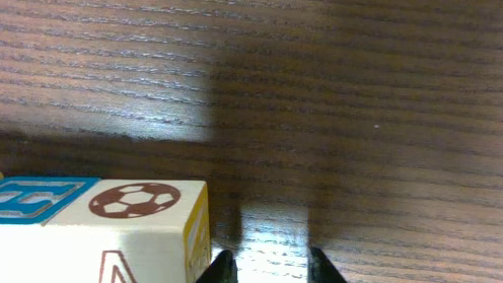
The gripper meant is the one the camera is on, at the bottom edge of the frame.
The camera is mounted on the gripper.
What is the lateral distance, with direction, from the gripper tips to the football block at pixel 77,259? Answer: Left by 3.9 centimetres
